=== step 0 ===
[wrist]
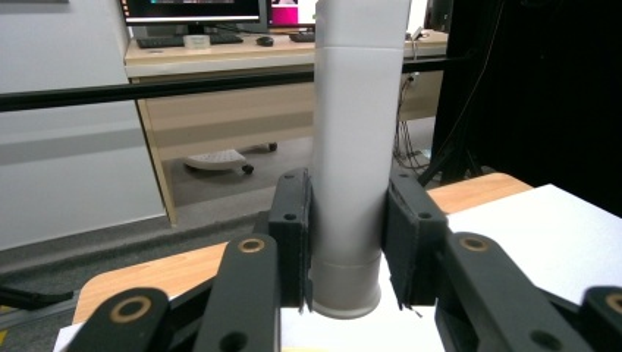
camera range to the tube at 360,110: 82mm.
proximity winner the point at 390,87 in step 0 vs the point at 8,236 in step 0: The point at 390,87 in step 0.
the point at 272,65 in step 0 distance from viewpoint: 1260mm.
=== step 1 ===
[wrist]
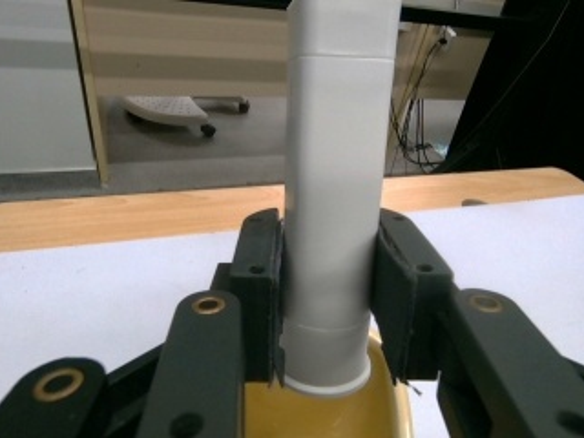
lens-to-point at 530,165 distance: 1483mm.
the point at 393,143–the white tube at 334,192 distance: 1773mm.
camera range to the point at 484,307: 71mm.
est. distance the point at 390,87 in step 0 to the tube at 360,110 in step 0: 10mm.
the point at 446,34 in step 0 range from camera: 1821mm.
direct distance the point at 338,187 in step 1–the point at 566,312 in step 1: 363mm.
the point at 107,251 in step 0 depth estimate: 1288mm.
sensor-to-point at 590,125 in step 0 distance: 1151mm.
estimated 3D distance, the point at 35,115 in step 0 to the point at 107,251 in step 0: 568mm.
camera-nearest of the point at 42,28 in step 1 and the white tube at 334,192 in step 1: The white tube at 334,192 in step 1.
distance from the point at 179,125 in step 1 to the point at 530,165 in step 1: 1394mm.
